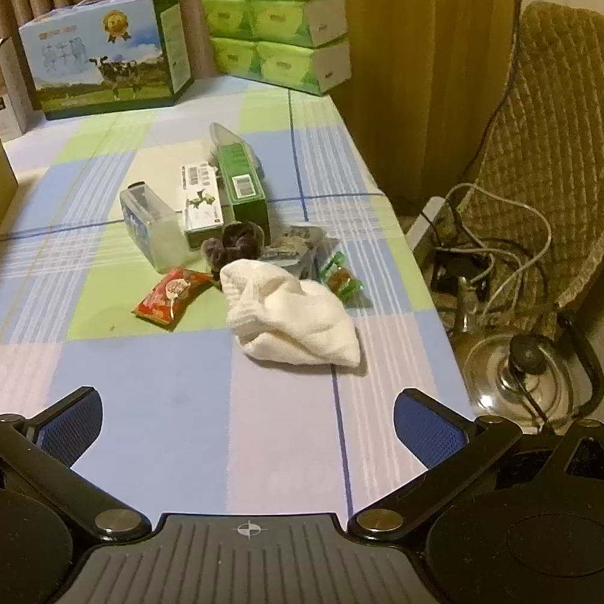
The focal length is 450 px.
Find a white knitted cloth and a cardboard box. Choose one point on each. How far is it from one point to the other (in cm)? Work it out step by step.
White knitted cloth: at (280, 317), depth ≈ 30.0 cm
Cardboard box: at (105, 53), depth ≈ 66.5 cm
Difference in the image plane ≈ 49.7 cm
Depth difference = 66.5 - 30.0 = 36.5 cm
Distance = √(difference in the image plane² + depth difference²) = √(49.7² + 36.5²) = 61.7 cm
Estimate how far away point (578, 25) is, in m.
0.491
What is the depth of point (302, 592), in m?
0.044
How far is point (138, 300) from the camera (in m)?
0.399
